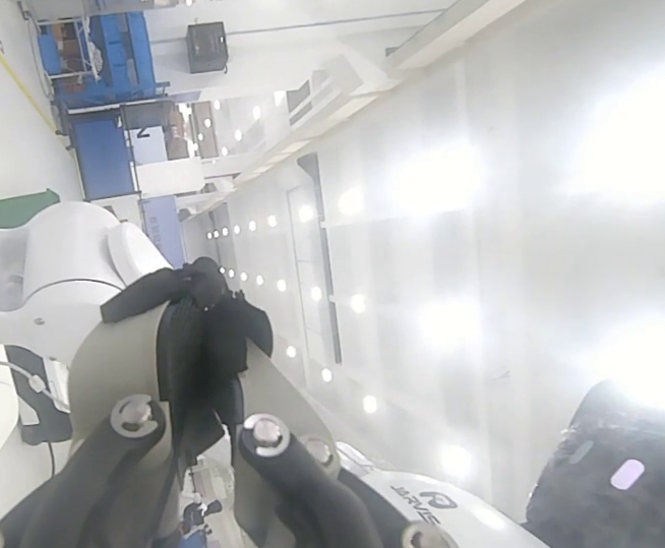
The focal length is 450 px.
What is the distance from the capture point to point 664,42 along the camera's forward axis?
2.769 m

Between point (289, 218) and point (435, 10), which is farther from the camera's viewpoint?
point (289, 218)

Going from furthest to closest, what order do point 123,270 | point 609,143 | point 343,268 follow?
point 343,268, point 609,143, point 123,270

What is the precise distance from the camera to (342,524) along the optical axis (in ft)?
0.244

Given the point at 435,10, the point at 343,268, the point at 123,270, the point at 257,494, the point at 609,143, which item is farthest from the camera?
the point at 343,268

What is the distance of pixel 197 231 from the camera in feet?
24.268

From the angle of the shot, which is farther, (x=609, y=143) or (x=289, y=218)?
(x=289, y=218)

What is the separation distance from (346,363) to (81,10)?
5160 mm

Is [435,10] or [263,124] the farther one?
[263,124]

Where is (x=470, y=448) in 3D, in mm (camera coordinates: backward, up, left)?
(-4593, -1668, -1198)

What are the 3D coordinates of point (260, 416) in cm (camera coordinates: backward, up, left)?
(-9.3, -3.1, 1.6)

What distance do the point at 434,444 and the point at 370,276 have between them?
1951mm

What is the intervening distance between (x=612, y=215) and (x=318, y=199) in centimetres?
370.3

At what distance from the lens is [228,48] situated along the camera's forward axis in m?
4.566

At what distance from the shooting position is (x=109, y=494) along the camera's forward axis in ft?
0.229

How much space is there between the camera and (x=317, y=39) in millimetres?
4563

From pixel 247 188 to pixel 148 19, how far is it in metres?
3.053

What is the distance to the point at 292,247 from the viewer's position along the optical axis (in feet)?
22.098

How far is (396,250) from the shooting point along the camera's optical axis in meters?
5.088

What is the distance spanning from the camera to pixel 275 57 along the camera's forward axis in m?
4.768

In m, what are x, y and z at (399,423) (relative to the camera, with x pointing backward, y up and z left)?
(-5.588, -1.792, -0.699)

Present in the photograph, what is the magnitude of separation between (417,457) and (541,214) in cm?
307.9

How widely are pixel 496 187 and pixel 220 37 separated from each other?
2.887 metres
